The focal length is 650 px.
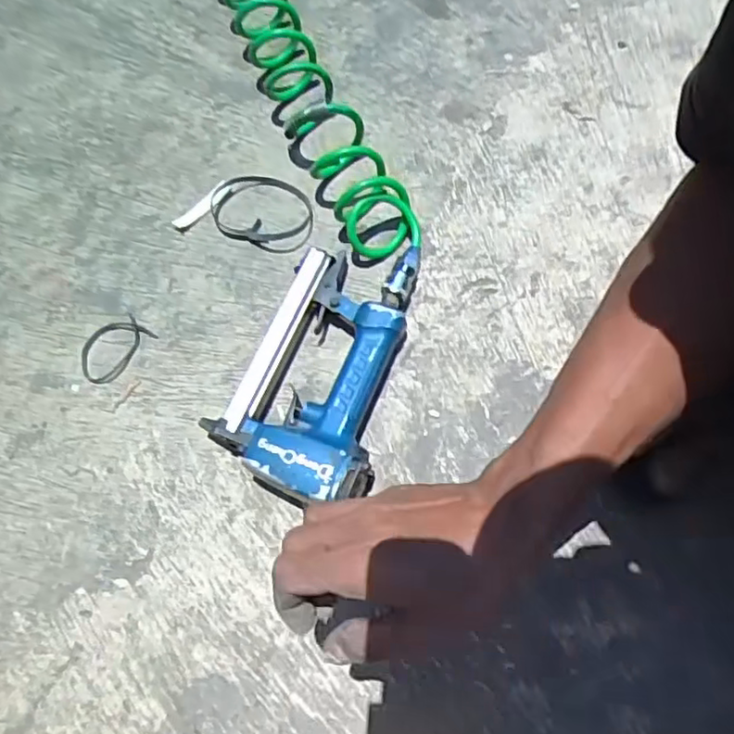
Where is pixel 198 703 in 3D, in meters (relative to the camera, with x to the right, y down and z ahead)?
(-0.126, 0.251, 0.483)

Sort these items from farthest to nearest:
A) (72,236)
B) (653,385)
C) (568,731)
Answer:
(72,236) > (568,731) > (653,385)

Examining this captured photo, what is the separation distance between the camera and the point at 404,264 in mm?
549

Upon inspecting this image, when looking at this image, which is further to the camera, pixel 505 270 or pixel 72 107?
pixel 72 107

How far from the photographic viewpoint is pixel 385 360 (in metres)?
0.52

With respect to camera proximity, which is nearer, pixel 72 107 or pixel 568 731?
pixel 568 731

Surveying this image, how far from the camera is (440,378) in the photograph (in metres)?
0.55

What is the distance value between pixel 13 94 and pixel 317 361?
431mm

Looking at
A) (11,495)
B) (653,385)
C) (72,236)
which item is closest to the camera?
(653,385)

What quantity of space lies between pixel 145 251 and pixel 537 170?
36.9 centimetres

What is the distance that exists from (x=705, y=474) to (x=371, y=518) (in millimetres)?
287

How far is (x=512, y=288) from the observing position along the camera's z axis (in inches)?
22.25

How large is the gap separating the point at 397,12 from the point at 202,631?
603mm

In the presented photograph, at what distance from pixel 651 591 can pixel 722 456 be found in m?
0.11

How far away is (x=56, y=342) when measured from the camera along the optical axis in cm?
57.9

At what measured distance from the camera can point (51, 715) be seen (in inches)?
19.12

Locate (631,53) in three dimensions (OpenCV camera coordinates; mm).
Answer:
(256, -304, 627)

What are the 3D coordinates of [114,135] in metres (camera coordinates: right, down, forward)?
(-0.249, -0.228, 0.637)

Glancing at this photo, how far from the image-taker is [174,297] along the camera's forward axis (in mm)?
586

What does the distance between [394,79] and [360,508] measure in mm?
452

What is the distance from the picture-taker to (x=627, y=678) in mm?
467

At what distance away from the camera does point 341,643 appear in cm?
34.7

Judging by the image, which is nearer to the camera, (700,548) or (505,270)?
(700,548)
